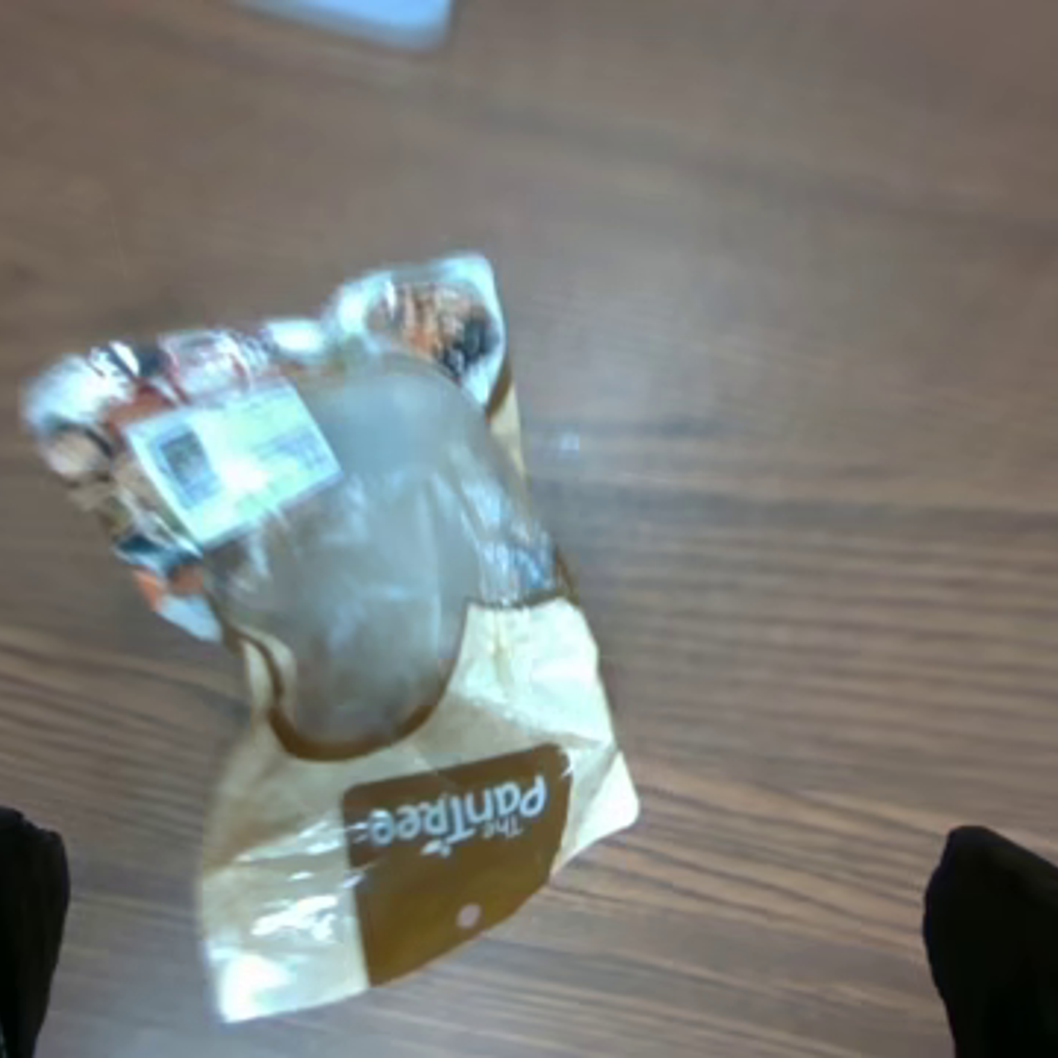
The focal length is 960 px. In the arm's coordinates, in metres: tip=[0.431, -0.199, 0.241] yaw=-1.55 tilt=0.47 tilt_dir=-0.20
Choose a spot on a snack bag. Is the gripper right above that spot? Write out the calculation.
Snack bag: pixel (339, 636)
Where the gripper would land: (414, 641)
Gap right in the picture ≈ -0.023 m
Gap up in the picture ≈ 0.001 m
Picture right, in the arm's axes = (cos(yaw), sin(yaw)) = (cos(-1.55), sin(-1.55)) = (0.021, -1.000)
Picture up, in the arm's axes = (-sin(yaw), cos(yaw)) = (1.000, 0.021)
Move = gap right * picture right + gap up * picture up = -0.023 * (0.021, -1.000) + 0.001 * (1.000, 0.021) = (0.001, 0.023) m
New position = tip + move = (0.431, -0.199) + (0.001, 0.023) = (0.432, -0.176) m
Length of the move = sqrt(0.001^2 + 0.023^2) = 0.023 m
Lined up (within 0.02 m)? 0.023 >= 0.02, so no
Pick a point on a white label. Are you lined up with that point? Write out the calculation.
White label: pixel (227, 445)
Where the gripper would land: (414, 641)
Gap right in the picture ≈ -0.054 m
Gap up in the picture ≈ 0.057 m
Picture right, in the arm's axes = (cos(yaw), sin(yaw)) = (cos(-1.55), sin(-1.55)) = (0.021, -1.000)
Picture up, in the arm's axes = (-sin(yaw), cos(yaw)) = (1.000, 0.021)
Move = gap right * picture right + gap up * picture up = -0.054 * (0.021, -1.000) + 0.057 * (1.000, 0.021) = (0.056, 0.055) m
New position = tip + move = (0.431, -0.199) + (0.056, 0.055) = (0.487, -0.144) m
Length of the move = sqrt(0.056^2 + 0.055^2) = 0.078 m
Lined up (within 0.02 m)? 0.078 >= 0.02, so no
